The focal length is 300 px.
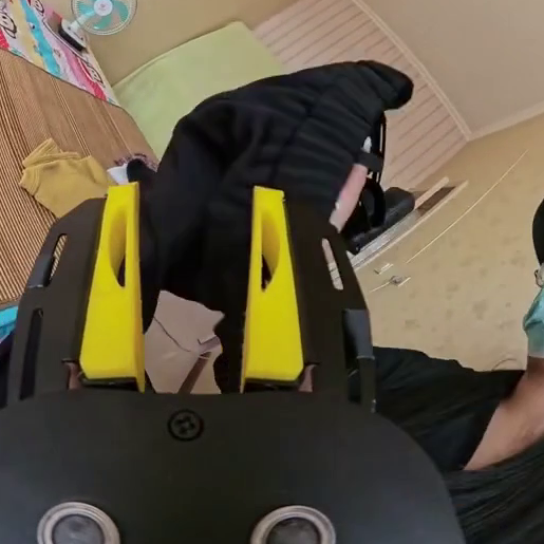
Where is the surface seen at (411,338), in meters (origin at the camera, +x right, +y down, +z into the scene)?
(0.516, 0.260, 1.077)

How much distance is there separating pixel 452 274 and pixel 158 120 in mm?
2280

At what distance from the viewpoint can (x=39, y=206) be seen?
54.0cm

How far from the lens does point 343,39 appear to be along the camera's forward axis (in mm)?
2328

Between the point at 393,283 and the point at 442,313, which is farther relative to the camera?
the point at 393,283

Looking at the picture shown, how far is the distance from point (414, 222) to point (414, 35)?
1.932 meters

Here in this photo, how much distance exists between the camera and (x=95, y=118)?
98.0 cm

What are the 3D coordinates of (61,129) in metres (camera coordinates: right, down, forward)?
(-0.681, -0.442, 0.727)

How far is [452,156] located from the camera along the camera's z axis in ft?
8.400

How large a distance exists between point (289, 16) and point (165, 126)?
5.750 ft

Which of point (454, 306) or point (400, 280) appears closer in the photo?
point (454, 306)

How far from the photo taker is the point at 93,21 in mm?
1013

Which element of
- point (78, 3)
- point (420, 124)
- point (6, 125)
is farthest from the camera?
point (420, 124)

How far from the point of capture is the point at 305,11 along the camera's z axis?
7.377ft

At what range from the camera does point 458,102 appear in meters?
2.442

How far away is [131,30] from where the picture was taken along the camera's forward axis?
148.2 cm

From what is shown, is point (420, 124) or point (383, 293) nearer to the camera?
point (383, 293)

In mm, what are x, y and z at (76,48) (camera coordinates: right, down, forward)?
(-1028, -1181, 1050)

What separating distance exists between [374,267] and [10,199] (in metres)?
1.834

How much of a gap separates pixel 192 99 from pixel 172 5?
30.80 inches

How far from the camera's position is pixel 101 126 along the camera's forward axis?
1.006m

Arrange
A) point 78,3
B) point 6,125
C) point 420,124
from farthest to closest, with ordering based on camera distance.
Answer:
point 420,124 > point 78,3 > point 6,125

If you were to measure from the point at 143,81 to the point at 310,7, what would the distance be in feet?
6.227
